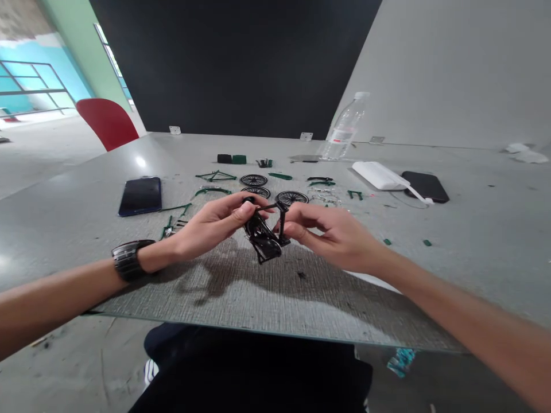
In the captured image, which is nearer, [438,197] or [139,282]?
[139,282]

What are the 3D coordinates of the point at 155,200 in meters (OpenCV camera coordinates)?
(-0.247, -0.017, 0.330)

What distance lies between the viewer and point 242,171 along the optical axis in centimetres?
47.2

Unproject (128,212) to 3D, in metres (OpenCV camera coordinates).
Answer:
(-0.277, 0.015, 0.294)

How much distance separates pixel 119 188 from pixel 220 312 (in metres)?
0.39

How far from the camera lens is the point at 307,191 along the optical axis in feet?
1.40

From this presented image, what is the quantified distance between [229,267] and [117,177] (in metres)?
0.42

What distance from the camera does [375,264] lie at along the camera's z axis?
0.631 ft

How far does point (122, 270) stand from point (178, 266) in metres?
0.07

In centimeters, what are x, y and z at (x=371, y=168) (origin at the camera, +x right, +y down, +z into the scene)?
(24.5, -13.5, 51.5)

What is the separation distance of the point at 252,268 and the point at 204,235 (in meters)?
0.11

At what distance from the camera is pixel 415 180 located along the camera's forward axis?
1.673ft

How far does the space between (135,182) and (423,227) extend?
1.979ft

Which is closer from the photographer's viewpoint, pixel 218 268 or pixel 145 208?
pixel 218 268

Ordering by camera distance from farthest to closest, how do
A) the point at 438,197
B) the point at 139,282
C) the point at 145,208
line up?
the point at 438,197 → the point at 145,208 → the point at 139,282

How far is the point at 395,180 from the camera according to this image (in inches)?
18.07

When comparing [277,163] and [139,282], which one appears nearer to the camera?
[139,282]

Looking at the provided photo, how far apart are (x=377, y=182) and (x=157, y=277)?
0.51 meters

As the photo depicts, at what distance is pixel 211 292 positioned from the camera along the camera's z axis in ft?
0.69

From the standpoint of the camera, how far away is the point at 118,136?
3.772 feet

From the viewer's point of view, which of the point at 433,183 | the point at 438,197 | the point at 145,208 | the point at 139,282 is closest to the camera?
the point at 139,282

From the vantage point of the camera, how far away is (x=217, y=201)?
19.5cm

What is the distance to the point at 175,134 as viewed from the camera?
72.0 centimetres
